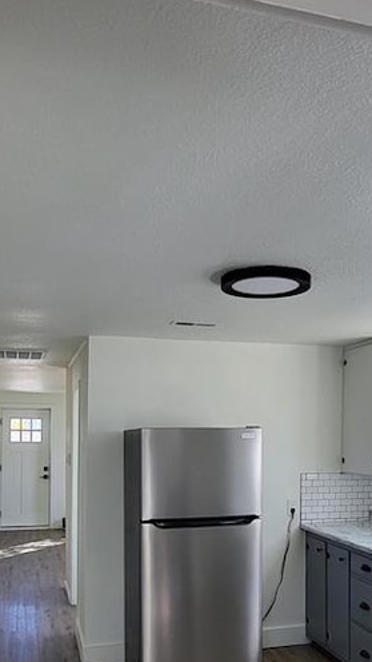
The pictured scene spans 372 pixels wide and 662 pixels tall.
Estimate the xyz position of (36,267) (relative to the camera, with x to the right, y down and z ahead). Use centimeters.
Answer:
(-58, -22, 242)

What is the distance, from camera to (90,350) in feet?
13.0

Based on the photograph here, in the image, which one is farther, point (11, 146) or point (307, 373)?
point (307, 373)

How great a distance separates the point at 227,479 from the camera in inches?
136

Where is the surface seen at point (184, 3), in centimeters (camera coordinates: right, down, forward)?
(0, -47, 101)

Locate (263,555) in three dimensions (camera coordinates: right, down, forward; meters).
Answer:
(0.56, 1.63, 4.10)

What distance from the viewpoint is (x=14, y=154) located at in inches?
58.6

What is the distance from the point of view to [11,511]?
871 cm

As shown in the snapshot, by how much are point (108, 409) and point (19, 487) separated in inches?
219

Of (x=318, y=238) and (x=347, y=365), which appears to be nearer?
(x=318, y=238)

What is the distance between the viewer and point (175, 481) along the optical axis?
11.1 feet

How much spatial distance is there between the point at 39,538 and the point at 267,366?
5.41 m

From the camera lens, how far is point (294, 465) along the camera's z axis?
14.1ft

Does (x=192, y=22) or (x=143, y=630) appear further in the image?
(x=143, y=630)

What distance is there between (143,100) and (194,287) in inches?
57.6

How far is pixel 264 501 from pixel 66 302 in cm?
211

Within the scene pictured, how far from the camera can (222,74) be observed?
1171 mm

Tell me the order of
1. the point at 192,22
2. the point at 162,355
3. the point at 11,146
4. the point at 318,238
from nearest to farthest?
the point at 192,22
the point at 11,146
the point at 318,238
the point at 162,355

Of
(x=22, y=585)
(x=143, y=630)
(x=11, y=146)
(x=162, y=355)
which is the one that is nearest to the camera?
(x=11, y=146)

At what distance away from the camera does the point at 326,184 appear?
1.62 meters

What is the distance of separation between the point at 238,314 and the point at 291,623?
241 cm

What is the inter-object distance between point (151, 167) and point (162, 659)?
2.79 meters

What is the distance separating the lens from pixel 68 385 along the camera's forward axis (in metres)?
5.60
